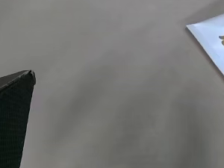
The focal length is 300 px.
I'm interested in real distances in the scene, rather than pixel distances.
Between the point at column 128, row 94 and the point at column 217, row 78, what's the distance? ~59mm.
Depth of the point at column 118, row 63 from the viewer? ~192mm.
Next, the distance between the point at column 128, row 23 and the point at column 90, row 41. ~33mm.
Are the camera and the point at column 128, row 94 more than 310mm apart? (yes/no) No.
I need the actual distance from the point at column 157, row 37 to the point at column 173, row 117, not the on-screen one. ~63mm.
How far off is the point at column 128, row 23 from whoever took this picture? ~211mm.
